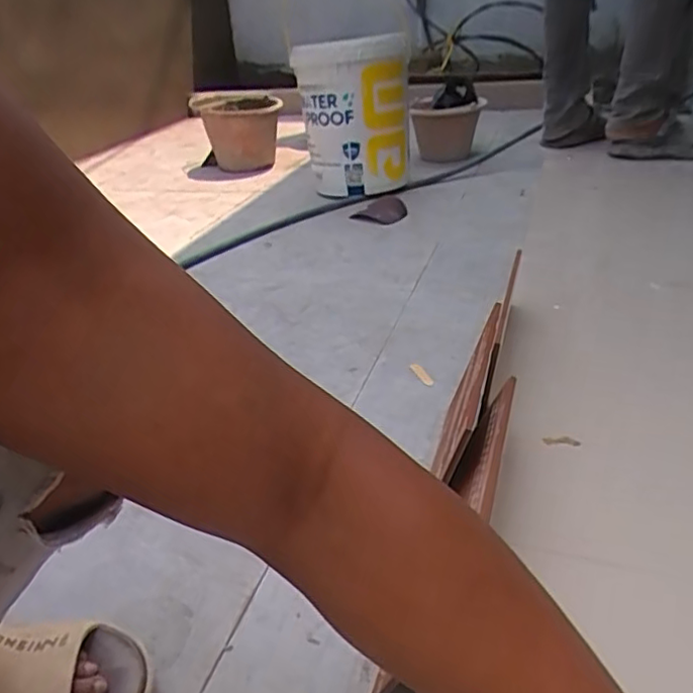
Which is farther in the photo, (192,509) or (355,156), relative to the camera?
(355,156)

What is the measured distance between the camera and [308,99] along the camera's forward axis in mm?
1501

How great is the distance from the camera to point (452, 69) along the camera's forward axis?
2.184 meters

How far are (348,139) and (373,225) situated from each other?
0.730ft

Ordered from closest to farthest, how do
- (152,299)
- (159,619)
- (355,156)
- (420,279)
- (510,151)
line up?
(152,299) → (159,619) → (420,279) → (355,156) → (510,151)

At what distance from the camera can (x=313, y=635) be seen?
551mm

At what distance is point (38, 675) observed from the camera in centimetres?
48.1

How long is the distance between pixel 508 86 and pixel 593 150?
90.4 cm

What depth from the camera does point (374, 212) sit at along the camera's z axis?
1.461 m

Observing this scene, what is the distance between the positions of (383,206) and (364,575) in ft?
4.158

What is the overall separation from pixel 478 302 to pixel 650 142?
683 mm

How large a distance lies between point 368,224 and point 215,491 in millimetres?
1252

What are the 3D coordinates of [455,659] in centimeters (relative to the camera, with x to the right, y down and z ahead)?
(4.6, 13.1, 26.2)

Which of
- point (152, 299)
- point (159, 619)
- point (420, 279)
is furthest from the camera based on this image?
point (420, 279)

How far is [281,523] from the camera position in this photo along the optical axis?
0.269 meters

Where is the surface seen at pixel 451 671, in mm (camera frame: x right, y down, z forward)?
(44, 138, 266)

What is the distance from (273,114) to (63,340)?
5.984 ft

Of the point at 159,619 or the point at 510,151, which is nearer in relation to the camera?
the point at 159,619

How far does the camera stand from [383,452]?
288 millimetres

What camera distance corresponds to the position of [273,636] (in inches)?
21.74

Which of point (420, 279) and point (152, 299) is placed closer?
point (152, 299)

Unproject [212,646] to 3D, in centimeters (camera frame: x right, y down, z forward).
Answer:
(-11.9, 26.5, 55.4)

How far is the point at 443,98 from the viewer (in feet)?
5.689
